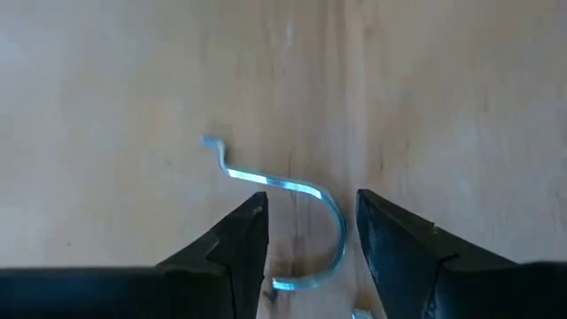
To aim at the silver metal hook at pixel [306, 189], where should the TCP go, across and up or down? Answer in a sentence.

Move the gripper 1 millimetre to the left and 5 millimetres up.

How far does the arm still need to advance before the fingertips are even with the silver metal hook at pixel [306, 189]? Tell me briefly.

Close to 6 millimetres.

